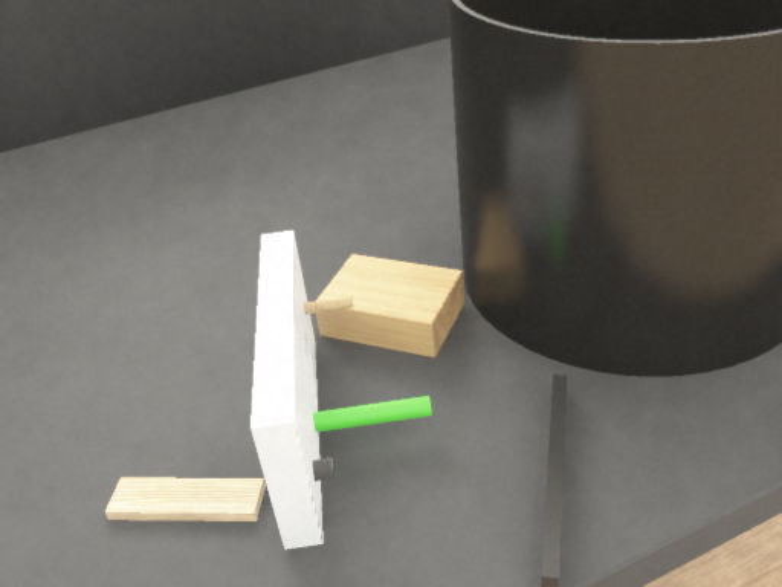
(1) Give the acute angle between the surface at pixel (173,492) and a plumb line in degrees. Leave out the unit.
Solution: 90
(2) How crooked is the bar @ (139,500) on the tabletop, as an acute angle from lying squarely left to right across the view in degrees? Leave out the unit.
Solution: 5
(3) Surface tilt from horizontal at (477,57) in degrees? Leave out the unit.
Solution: 90
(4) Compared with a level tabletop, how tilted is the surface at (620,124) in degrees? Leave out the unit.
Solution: 90
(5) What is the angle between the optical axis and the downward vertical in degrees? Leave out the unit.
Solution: 54
